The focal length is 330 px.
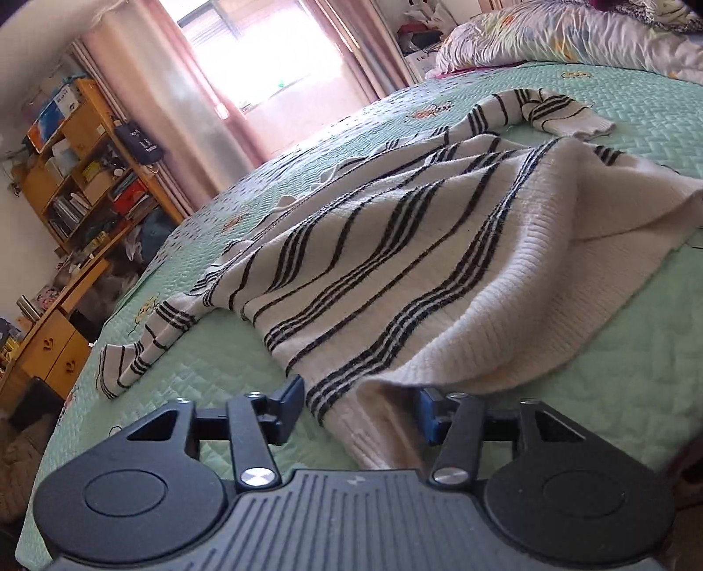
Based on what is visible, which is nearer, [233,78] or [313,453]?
[313,453]

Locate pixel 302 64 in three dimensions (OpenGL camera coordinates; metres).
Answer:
(-0.413, 1.873, -2.062)

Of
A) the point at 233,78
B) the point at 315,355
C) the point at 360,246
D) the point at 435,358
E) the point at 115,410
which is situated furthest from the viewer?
the point at 233,78

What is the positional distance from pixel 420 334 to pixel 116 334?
789 mm

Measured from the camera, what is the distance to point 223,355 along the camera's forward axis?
0.315 meters

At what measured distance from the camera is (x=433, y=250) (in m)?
0.239

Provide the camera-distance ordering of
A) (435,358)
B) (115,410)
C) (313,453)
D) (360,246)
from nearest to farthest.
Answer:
1. (435,358)
2. (313,453)
3. (360,246)
4. (115,410)

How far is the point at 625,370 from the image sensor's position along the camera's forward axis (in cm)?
12.0

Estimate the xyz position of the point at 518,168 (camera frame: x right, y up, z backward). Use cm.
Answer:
(12.2, 10.0, -21.0)

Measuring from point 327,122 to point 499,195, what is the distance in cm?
249.6

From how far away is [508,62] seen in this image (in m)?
0.867

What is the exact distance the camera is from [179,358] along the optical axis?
1.218 feet

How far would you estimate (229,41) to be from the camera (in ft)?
6.720

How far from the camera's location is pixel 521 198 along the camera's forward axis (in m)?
0.188

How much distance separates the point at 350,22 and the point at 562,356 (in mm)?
2696

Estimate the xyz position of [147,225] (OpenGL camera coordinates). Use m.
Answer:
(-1.501, 0.558, -1.987)

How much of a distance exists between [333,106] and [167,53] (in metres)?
1.416

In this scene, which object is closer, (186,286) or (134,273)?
(186,286)

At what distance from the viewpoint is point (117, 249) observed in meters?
1.933

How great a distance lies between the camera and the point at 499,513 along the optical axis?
0.154 feet

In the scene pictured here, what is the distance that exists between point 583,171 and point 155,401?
0.471 m

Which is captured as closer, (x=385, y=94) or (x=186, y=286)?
(x=186, y=286)

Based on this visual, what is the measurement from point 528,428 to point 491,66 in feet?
4.830
